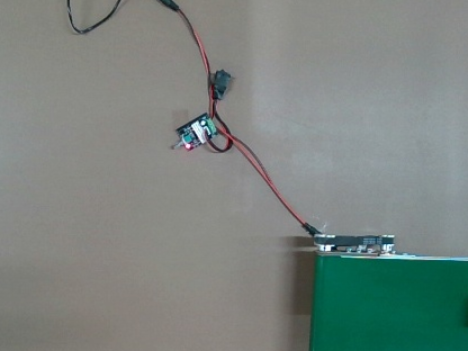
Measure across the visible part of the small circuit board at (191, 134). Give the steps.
Actual size ≈ 6.3 cm
Edge pixels: (173, 145), (213, 123)
Apparent size = √((213 − 173)² + (145 − 123)²) = 46 px
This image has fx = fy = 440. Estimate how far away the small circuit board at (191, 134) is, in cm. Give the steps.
Distance from the camera = focal length × actual size / apparent size = 440 × 6.3 / 46 = 60.3 cm
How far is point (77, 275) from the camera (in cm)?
63.2
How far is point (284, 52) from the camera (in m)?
0.613
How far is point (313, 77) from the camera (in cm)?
61.9
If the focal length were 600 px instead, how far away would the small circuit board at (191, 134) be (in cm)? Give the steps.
Distance from the camera = focal length × actual size / apparent size = 600 × 6.3 / 46 = 82.2 cm
